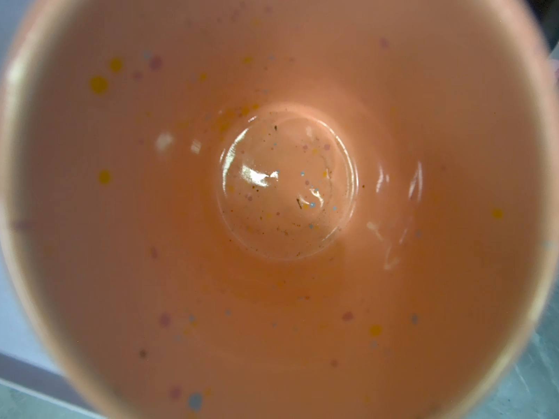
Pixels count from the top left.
How far does pixel <539, 359> lie from the point of view of this shot? Give it in centimetres. Digits only. -> 20
Does pixel <251, 402> lie farther from the camera than pixel <557, 60>? -> Nope.
camera to pixel <257, 392> distance pls
Give it in centimetres. Digits only. -> 6
At what distance from the camera does pixel <320, 351> appear? Give it in centimetres. Digits only. -> 8
Estimate the distance from the camera to pixel <304, 352>. Give it in centimetres. Digits only. -> 8
